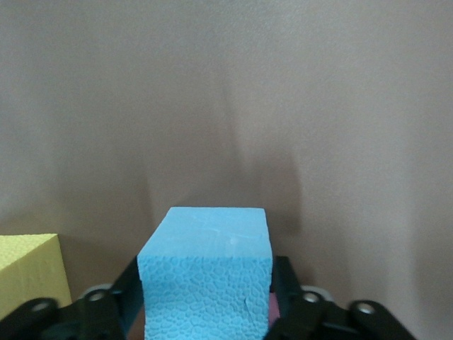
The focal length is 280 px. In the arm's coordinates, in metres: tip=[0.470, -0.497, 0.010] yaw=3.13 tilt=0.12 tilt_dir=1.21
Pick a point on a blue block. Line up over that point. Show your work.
Blue block: at (205, 276)
Where the gripper would land: (211, 276)
Error right in the picture ~ 0.003 m
Error up in the picture ~ 0.028 m
Picture right, in the arm's axes = (cos(yaw), sin(yaw)) = (cos(3.13), sin(3.13)) = (-1.000, 0.012)
Picture up, in the arm's axes = (-sin(yaw), cos(yaw)) = (-0.012, -1.000)
Move = error right * picture right + error up * picture up = 0.003 * (-1.000, 0.012) + 0.028 * (-0.012, -1.000) = (-0.003, -0.028) m
Goal = tip + move = (0.470, -0.497) + (-0.003, -0.028) = (0.467, -0.525) m
Distance to move = sqrt((-0.003)**2 + (-0.028)**2) = 0.028 m
Lined up already (within 0.02 m)? 0.028 >= 0.02, so no
